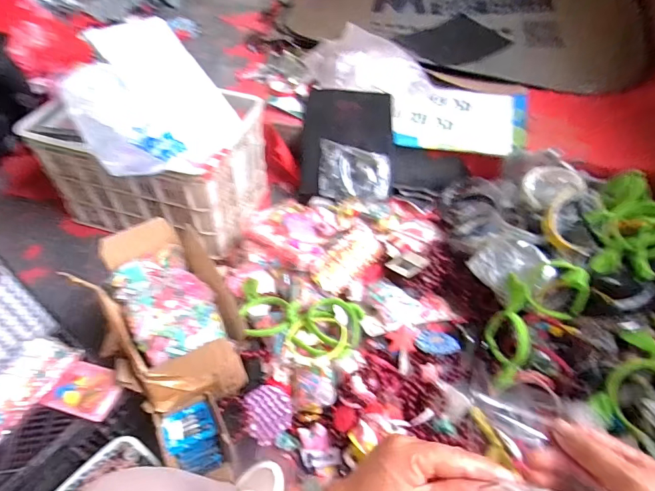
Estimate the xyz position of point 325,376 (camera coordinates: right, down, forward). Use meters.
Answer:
(-0.006, 0.268, 0.805)

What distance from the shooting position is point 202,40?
5.266 feet

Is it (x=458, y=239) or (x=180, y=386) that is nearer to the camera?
(x=180, y=386)

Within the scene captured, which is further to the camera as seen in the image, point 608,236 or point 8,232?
point 8,232

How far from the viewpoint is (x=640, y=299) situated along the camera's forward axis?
0.82 meters

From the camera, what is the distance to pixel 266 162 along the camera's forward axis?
124.5 centimetres

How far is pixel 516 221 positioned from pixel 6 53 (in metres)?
1.50

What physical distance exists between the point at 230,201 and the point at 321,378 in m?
0.51

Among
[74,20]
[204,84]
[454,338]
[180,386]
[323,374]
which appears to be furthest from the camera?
[74,20]

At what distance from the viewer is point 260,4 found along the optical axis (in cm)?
193.3

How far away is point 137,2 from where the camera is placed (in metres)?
1.75

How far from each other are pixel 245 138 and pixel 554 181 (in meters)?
0.83

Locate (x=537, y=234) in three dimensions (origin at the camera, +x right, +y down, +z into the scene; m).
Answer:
(0.504, -0.026, 0.966)

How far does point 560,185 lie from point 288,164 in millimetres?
768

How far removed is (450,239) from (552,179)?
12.47 inches

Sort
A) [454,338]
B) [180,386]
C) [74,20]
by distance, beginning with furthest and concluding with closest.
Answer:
[74,20] → [454,338] → [180,386]

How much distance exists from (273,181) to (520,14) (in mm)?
1422

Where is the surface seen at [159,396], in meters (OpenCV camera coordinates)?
(-0.264, 0.237, 0.607)

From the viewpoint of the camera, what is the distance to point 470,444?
71.7 cm

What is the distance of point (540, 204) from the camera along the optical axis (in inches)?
40.40

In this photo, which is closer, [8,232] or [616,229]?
[616,229]

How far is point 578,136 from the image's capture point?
4.279 ft

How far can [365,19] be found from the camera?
1695 millimetres
